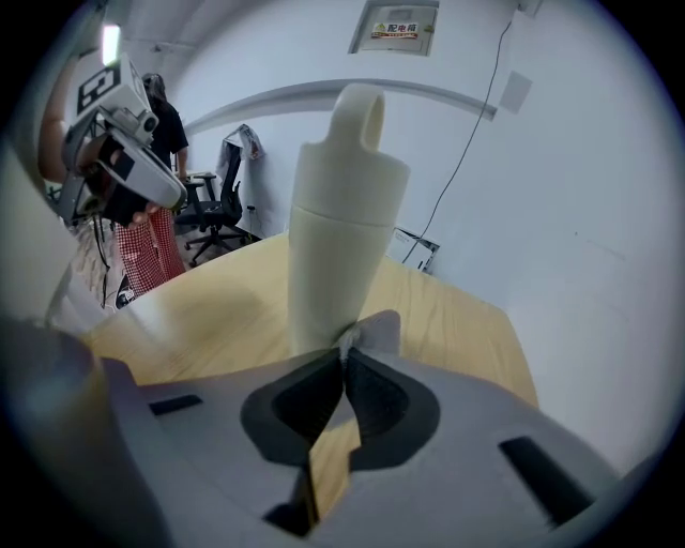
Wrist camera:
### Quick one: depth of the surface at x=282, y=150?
That's 109.7 centimetres.

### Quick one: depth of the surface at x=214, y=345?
That's 13.6 centimetres.

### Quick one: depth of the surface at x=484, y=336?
That's 22.6 centimetres.

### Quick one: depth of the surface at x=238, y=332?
That's 15.7 centimetres.

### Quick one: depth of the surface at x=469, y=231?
That's 69.2 centimetres.

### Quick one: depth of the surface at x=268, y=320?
That's 18.1 centimetres.

